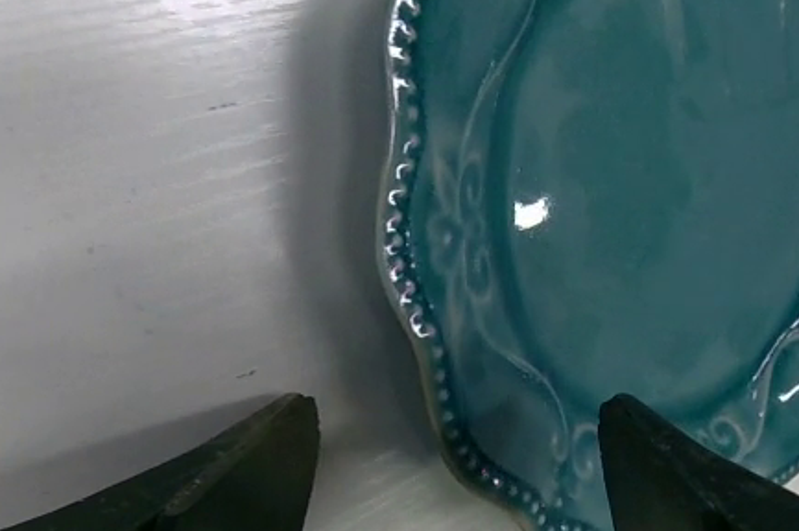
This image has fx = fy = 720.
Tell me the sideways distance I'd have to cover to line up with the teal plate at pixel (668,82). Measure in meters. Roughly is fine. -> right 0.05 meters
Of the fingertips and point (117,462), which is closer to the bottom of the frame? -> point (117,462)
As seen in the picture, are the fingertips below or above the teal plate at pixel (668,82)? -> below
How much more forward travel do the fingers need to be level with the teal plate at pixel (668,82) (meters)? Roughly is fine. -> ~0.08 meters
